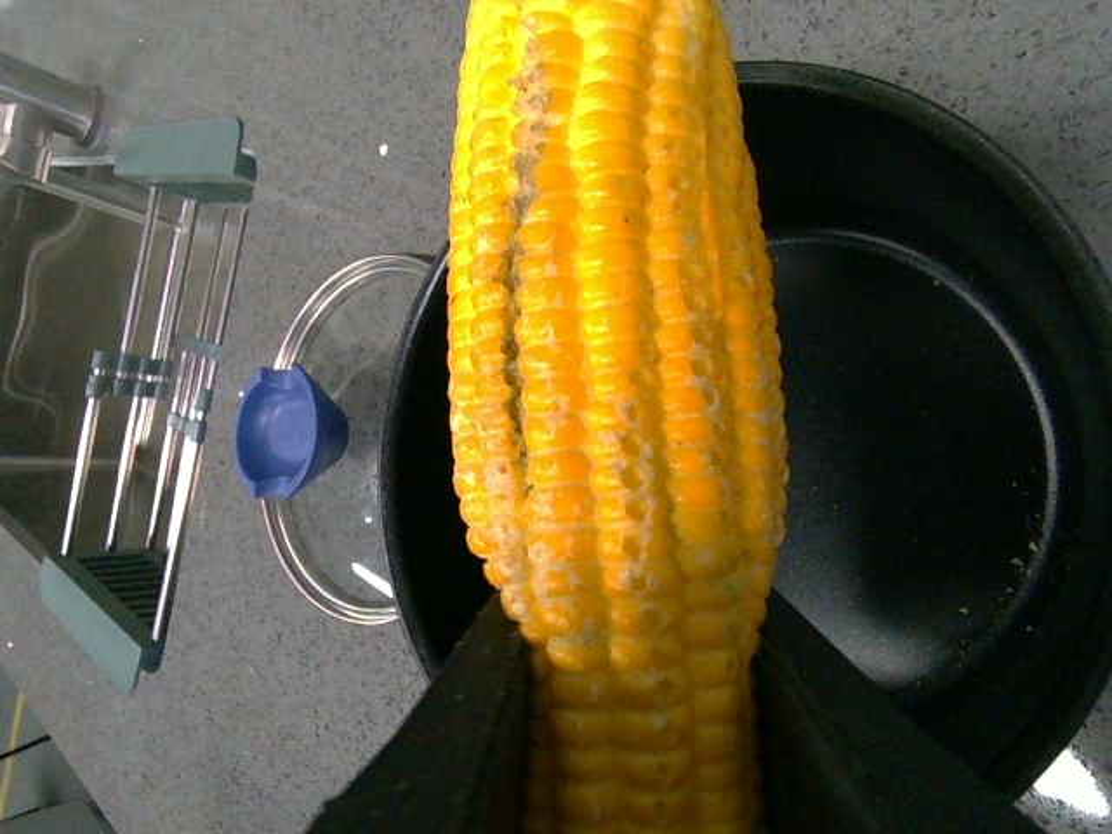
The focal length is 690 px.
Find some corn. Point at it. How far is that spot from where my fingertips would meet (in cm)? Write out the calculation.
Where the fingertips would meet: pixel (611, 580), depth ≈ 10.0 cm
Corn: pixel (607, 346), depth ≈ 7.9 cm
Ahead = object depth - fingertip depth = 7.9 - 10.0 = -2.1 cm
Right of the fingertips ≈ -0.2 cm
Down from the fingertips ≈ -3.1 cm
Total distance = √(ahead² + right² + down²) = √((-2.1)² + (-0.2)² + (-3.1)²) = 3.7 cm
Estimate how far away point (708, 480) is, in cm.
7.8
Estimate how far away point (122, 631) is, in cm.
47.8
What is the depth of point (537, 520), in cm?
7.9
